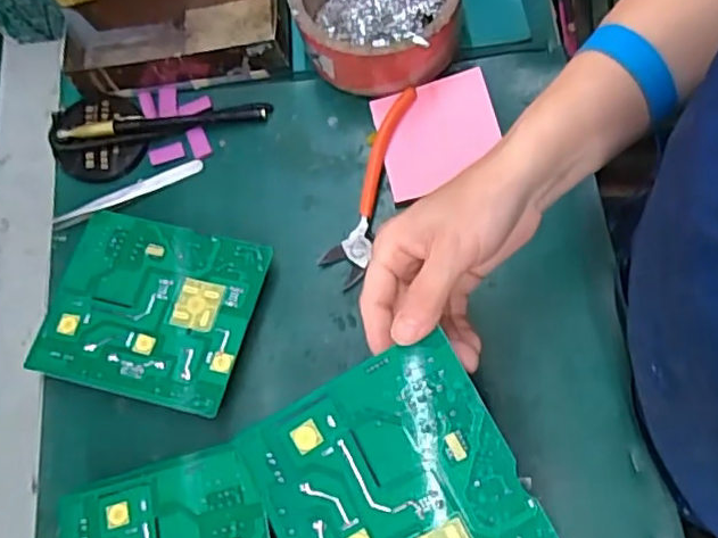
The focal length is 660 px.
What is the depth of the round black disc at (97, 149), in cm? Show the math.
Opposite edges: (50, 144), (146, 144)
Physical size across the view ≈ 7.2 cm
Size in pixels = 146 − 50 = 96 px
Distance from the camera = focal length × physical size ÷ size in pixels = 660 × 7.2 ÷ 96 = 49.5 cm
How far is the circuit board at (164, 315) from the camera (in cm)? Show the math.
Opposite edges: (57, 284), (246, 334)
Physical size across the view ≈ 12.8 cm
Size in pixels = √((246 − 57)² + (334 − 284)²) = 196 px
Distance from the camera = focal length × physical size ÷ size in pixels = 660 × 12.8 ÷ 196 = 43.1 cm
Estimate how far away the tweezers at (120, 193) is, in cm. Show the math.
Opposite edges: (52, 227), (203, 163)
Physical size across the view ≈ 11.9 cm
Size in pixels = √((203 − 52)² + (227 − 163)²) = 164 px
Distance from the camera = focal length × physical size ÷ size in pixels = 660 × 11.9 ÷ 164 = 47.9 cm
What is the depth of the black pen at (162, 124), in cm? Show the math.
Opposite edges: (57, 135), (271, 113)
Physical size across the view ≈ 15.9 cm
Size in pixels = √((271 − 57)² + (135 − 113)²) = 215 px
Distance from the camera = focal length × physical size ÷ size in pixels = 660 × 15.9 ÷ 215 = 48.8 cm
